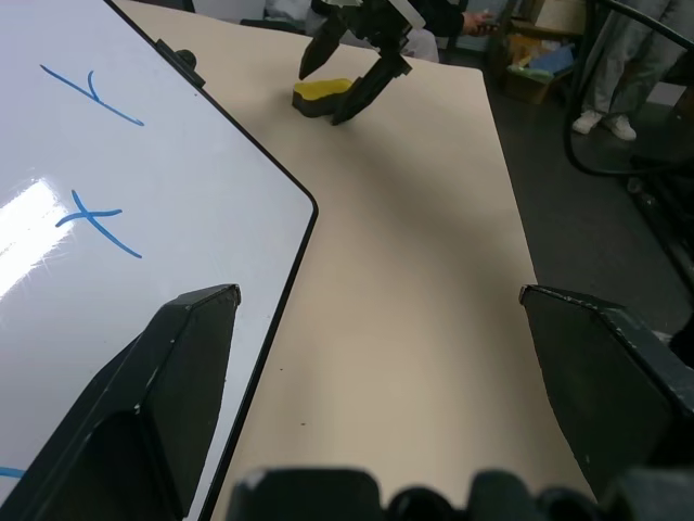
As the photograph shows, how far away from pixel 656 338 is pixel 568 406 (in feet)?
0.07

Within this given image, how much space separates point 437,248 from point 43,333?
0.22 metres

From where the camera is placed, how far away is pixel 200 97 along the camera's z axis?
0.26 m

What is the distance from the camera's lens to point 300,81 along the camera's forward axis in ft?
1.49

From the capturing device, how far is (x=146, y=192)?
0.640ft

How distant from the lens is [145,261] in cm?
17.9

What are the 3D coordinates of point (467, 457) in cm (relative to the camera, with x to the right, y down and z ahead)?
(5.3, 8.5, 18.7)

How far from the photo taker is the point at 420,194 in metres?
0.33

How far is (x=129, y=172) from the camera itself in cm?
19.3

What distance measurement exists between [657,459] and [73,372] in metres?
0.16

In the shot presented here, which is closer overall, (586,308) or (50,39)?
(586,308)

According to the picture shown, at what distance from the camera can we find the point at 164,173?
0.21 metres

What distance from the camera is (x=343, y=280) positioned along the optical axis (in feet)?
0.83

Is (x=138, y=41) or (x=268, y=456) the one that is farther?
(x=138, y=41)

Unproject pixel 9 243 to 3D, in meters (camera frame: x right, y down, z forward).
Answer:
(-0.116, -0.007, 0.144)

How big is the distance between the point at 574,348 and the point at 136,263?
6.37 inches

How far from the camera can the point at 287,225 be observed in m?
0.26

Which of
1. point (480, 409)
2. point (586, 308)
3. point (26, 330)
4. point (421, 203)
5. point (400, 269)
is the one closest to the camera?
point (586, 308)

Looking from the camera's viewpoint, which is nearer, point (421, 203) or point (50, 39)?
point (50, 39)

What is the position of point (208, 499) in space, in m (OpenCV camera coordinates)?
(-0.051, 0.087, 0.156)

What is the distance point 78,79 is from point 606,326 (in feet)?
0.75

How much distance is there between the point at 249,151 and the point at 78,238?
12.8 centimetres

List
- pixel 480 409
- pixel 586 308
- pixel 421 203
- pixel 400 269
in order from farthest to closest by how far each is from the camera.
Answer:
pixel 421 203, pixel 400 269, pixel 480 409, pixel 586 308
